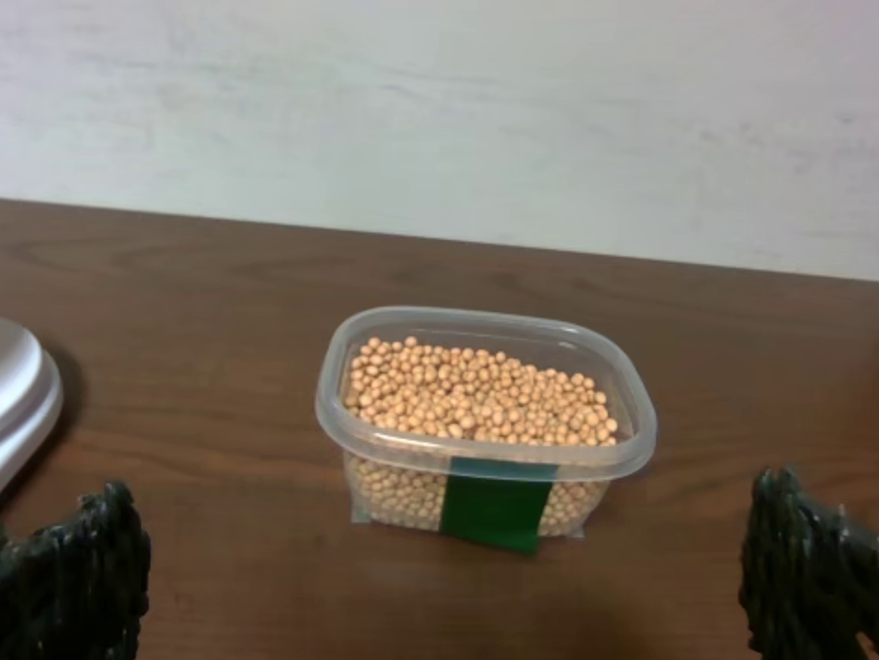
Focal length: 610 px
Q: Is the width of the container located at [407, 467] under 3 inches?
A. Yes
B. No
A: B
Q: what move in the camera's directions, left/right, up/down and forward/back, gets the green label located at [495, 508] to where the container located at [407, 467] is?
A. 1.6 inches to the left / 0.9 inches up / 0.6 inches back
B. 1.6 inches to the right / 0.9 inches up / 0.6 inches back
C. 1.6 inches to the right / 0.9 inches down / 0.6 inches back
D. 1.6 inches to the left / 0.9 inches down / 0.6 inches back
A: A
